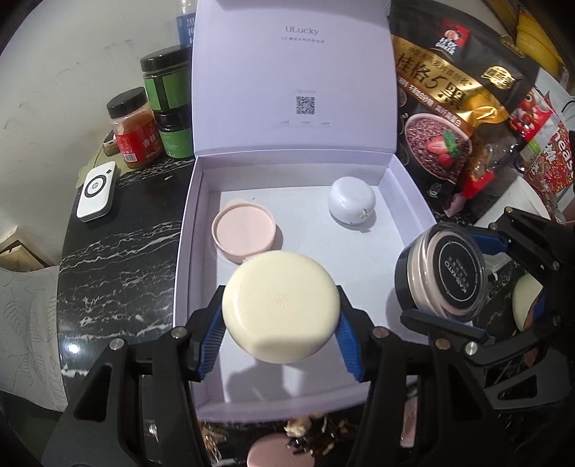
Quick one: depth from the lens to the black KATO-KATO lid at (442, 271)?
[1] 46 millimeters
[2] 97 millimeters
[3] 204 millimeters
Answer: [2] 97 millimeters
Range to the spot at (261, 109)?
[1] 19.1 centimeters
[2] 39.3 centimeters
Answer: [1] 19.1 centimeters
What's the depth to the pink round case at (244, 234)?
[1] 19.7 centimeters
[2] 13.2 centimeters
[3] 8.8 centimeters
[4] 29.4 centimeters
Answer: [1] 19.7 centimeters
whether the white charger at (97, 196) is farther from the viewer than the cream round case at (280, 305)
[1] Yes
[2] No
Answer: [1] Yes
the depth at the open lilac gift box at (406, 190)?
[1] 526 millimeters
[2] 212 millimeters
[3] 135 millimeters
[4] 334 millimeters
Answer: [2] 212 millimeters
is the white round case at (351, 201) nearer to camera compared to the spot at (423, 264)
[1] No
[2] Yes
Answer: [1] No
